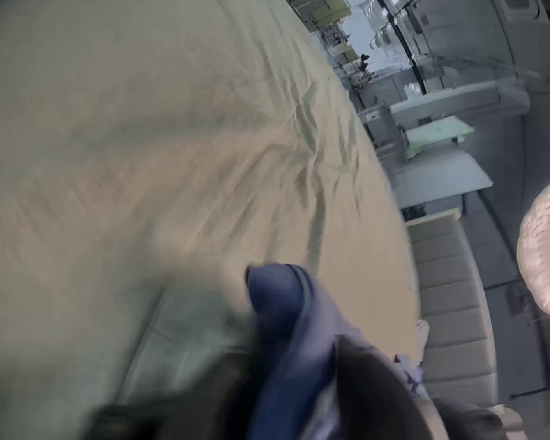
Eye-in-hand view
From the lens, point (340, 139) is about 48cm away.
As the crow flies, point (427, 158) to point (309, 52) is 369cm.
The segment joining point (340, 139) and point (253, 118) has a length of 32cm.
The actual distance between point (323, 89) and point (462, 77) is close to 728cm.
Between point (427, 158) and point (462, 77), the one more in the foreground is point (427, 158).
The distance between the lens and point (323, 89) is 51cm.
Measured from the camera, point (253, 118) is 21cm away.
